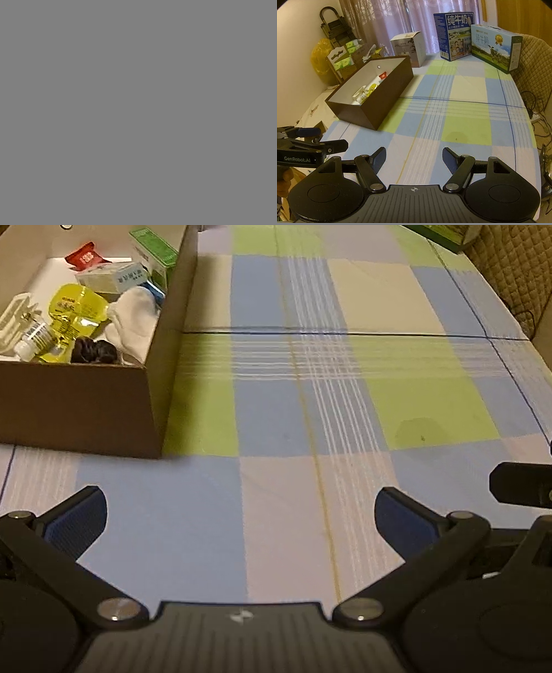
How far away from the viewer does the padded chair near (530, 232) sit?
Answer:
30.8 inches
What is the depth value of the red packet near (84, 256)?
Answer:
18.9 inches
What is the distance between the camera and the yellow pouch near (72, 311)?
Answer:
16.6 inches
How far apart are the padded chair near (530, 232) and the green carton near (155, 249) in real space, point to point?
Answer:
35.4 inches
Do you think the surface at (525, 321) or the white cloth near (135, 321) is closer to the camera?
Answer:
the white cloth near (135, 321)
